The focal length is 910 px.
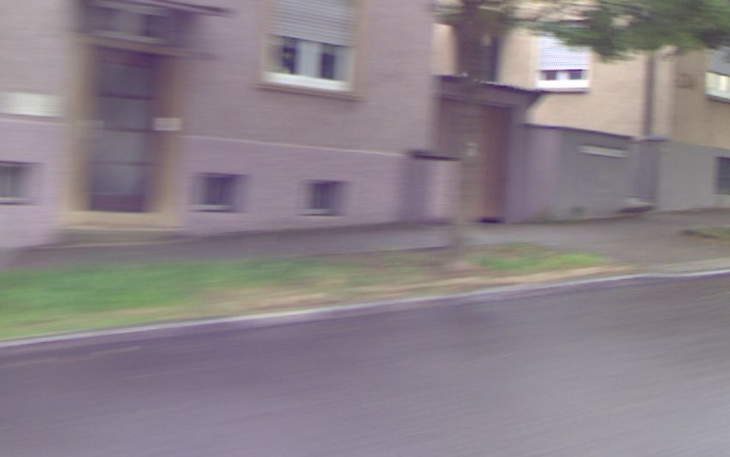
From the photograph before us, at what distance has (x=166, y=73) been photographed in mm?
12203

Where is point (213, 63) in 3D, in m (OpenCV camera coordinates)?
(-2.16, -2.23, 12.65)

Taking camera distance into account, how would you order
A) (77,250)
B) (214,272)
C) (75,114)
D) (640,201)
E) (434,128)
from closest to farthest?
(214,272) → (77,250) → (75,114) → (434,128) → (640,201)

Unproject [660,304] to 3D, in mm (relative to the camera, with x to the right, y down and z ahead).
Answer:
(2685, 646, 9021)

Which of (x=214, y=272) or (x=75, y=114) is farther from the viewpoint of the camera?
(x=75, y=114)

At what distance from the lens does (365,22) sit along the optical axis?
569 inches

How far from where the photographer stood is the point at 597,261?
38.3 feet

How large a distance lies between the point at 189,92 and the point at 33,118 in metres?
2.34

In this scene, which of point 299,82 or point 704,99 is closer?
point 299,82

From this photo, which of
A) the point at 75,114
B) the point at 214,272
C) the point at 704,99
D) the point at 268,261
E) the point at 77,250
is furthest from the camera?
the point at 704,99

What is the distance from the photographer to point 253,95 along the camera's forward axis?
1320 cm

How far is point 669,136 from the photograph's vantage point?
19464 mm

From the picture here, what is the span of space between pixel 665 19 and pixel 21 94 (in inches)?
327

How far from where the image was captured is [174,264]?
923 centimetres

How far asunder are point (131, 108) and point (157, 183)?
1.53 metres

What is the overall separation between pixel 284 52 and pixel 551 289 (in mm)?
7996

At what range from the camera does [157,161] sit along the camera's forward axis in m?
12.3

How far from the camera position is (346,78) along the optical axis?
14337 mm

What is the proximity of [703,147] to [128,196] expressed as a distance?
524 inches

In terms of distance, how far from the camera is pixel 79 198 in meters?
11.7

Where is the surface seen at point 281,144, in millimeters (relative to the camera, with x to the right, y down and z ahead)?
(-1270, -1206, 13542)

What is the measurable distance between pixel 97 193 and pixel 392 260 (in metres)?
4.08

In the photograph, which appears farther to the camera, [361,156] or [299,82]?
[361,156]
